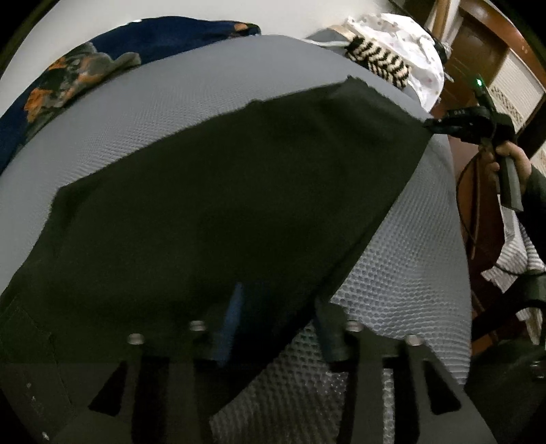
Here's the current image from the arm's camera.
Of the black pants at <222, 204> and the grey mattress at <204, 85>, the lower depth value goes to the black pants.
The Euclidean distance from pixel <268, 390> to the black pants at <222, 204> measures 13 centimetres.
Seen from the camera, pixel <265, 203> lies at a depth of 16 centimetres.
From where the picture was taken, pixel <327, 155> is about 19 centimetres away.
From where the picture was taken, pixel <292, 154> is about 18 centimetres away.
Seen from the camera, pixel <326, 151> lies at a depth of 19 centimetres.
